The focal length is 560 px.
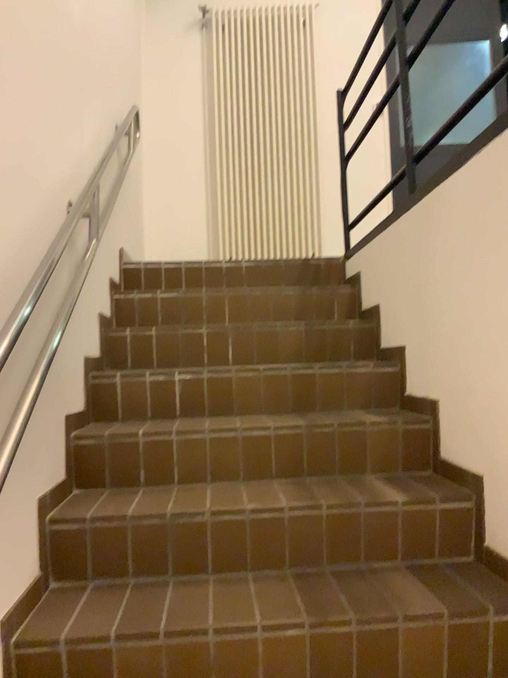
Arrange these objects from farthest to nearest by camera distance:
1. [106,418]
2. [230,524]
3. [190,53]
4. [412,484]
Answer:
1. [190,53]
2. [106,418]
3. [412,484]
4. [230,524]

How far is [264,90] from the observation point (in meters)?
4.20

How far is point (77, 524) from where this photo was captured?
4.94 feet

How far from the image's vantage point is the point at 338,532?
5.04ft

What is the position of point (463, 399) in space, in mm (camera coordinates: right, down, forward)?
(604, 196, 1623)

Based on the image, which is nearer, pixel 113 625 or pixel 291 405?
pixel 113 625

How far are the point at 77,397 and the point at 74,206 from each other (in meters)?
0.65

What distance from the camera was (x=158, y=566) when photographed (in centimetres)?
150

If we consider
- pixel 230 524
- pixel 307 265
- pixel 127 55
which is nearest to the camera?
pixel 230 524

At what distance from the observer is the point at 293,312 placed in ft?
8.76

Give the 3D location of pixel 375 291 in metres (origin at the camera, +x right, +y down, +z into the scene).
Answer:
(0.54, -0.18, 2.46)

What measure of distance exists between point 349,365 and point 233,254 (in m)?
2.10

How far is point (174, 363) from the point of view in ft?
7.40

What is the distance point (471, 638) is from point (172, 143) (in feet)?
12.5

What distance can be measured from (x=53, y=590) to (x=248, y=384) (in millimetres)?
964

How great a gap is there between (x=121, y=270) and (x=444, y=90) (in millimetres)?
3100

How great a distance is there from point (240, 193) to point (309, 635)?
11.0ft

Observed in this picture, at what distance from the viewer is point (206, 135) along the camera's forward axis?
4219mm

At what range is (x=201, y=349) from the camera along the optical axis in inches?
92.5

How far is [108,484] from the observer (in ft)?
5.66

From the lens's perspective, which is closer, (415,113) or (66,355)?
(66,355)

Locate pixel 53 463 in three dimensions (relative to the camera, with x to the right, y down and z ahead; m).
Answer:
(-0.58, 0.38, 1.62)

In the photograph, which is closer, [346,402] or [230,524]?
[230,524]
